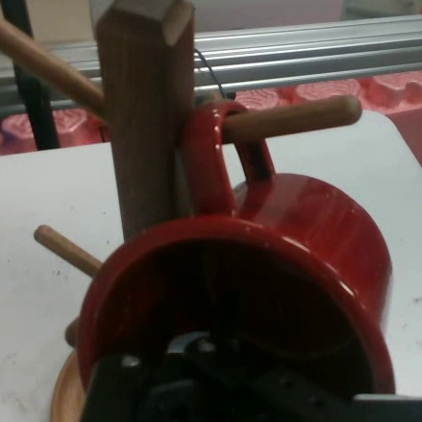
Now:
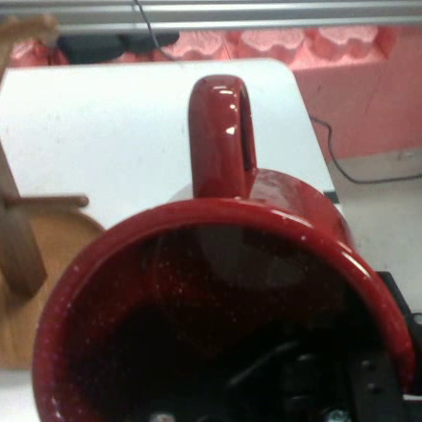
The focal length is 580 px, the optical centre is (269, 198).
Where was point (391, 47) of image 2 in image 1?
out of view
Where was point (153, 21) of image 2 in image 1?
[222, 82]
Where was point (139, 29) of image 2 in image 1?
[206, 91]
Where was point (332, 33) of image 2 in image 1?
[387, 80]
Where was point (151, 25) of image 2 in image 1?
[222, 86]
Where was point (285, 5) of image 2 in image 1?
[357, 53]
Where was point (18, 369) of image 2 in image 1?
out of view
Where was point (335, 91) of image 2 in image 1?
hidden
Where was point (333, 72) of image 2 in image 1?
hidden
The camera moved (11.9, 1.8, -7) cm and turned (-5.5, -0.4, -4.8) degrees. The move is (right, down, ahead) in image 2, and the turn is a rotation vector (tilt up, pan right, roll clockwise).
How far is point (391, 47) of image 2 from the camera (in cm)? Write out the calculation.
Same point in image 1: out of view, so can't triangulate
Depth by eye ≈ 107.7 cm
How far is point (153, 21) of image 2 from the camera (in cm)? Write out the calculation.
Same point in image 1: (222, 82)
Lens distortion: small
With the camera's turn undone = (222, 82) rotated by (5.5, 0.4, 4.8) degrees = (237, 19)
Parallax in x = 237 - 153 = 84 px
Pixels from centre = 237 - 269 = -32 px
Depth = (focal length * move right - pixels from centre * move ahead) / parallax = (580 * 11.9 - (-32) * (-7)) / 84 = (6902 - 224) / 84 = 6678 / 84 = 79.5 cm
